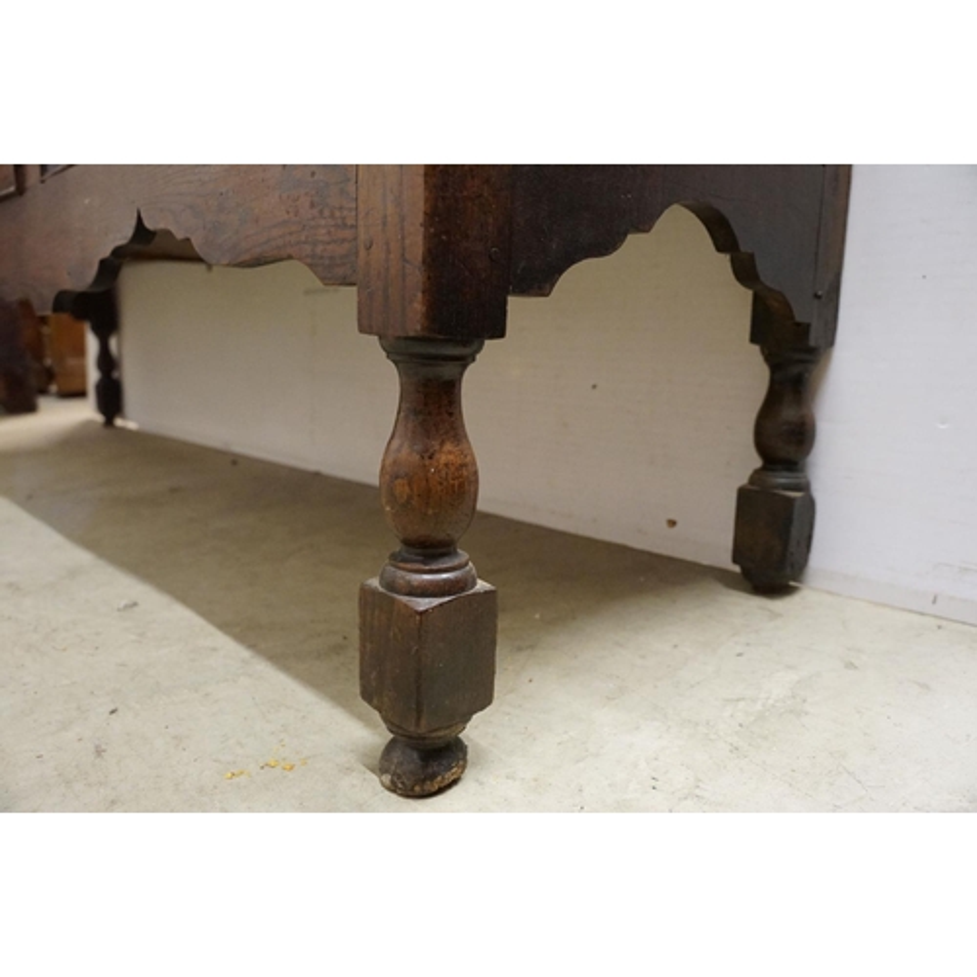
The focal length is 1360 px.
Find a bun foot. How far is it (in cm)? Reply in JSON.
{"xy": [423, 766], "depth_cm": 92.5}
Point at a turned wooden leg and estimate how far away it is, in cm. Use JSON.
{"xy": [426, 581], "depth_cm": 91.2}
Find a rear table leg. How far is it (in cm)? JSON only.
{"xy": [780, 475], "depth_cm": 136.8}
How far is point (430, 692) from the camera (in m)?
0.911
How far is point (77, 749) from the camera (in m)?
0.980
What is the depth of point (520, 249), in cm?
90.6
